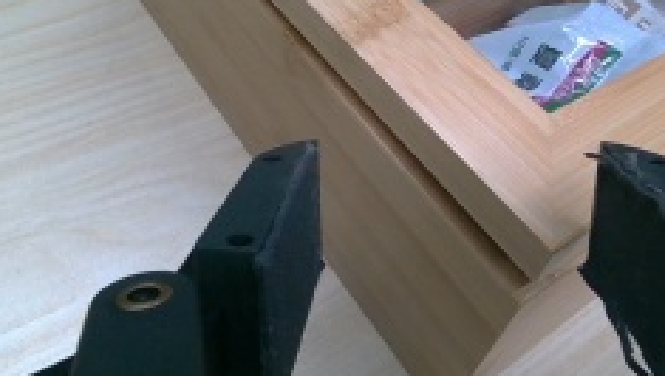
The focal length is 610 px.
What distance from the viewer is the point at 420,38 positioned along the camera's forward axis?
13.3 cm

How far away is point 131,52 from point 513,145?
0.604ft

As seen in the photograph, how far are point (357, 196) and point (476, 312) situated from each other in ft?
0.148

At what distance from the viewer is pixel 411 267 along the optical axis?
0.150 metres

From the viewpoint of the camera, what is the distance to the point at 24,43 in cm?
25.1

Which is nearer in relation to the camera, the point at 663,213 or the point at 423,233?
the point at 663,213

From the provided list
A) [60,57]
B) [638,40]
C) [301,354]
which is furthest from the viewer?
[60,57]

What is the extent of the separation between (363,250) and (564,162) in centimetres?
7.1

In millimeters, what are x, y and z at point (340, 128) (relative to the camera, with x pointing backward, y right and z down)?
(-151, 3, -15)

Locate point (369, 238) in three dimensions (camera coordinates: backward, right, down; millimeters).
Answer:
(-166, 10, 14)

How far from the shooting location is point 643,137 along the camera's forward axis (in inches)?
4.68

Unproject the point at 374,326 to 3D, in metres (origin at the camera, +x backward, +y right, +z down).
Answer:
(-0.190, 0.014, 0.042)

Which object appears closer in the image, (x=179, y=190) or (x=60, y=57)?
(x=179, y=190)

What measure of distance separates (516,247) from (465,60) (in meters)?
0.043

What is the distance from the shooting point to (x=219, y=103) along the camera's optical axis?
0.232 meters

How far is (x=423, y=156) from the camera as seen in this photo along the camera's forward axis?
125 millimetres

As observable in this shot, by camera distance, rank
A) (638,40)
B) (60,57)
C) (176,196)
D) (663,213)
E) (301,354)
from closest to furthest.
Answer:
(663,213) < (638,40) < (301,354) < (176,196) < (60,57)

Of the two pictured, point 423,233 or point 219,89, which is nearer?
point 423,233

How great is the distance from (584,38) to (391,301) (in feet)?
0.291

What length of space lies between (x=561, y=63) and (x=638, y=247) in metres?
0.088

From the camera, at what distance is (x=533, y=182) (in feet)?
0.364

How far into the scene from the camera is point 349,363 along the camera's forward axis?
18.3 centimetres

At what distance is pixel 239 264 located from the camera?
6.9 cm
